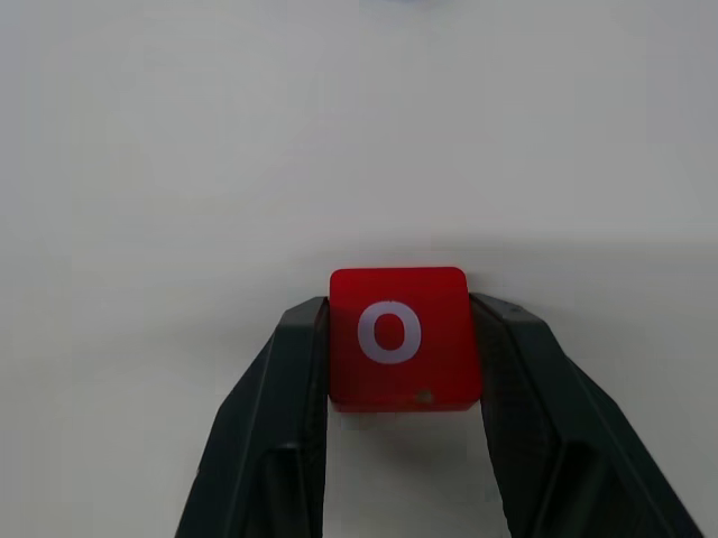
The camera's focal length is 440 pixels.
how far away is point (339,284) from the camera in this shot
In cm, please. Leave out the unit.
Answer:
9.7
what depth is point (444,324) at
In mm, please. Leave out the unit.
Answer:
93
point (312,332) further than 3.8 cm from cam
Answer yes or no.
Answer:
yes
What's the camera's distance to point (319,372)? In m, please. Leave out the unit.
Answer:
0.070
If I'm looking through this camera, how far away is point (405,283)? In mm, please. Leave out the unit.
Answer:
97
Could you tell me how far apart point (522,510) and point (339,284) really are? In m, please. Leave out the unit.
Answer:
0.053
